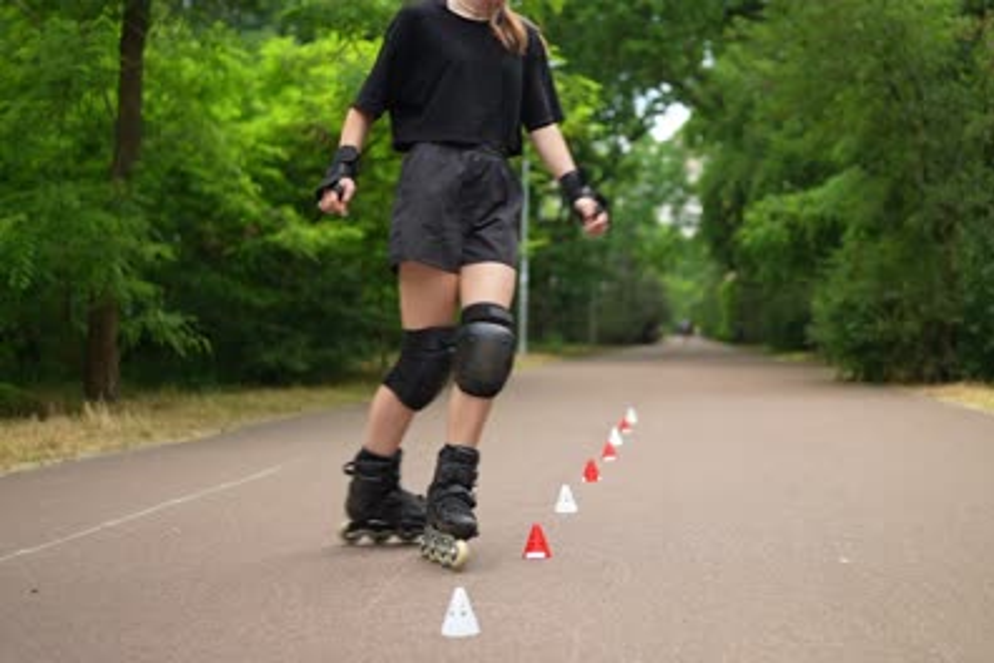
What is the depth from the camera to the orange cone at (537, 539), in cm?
495.5
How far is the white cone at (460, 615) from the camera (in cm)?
369.5
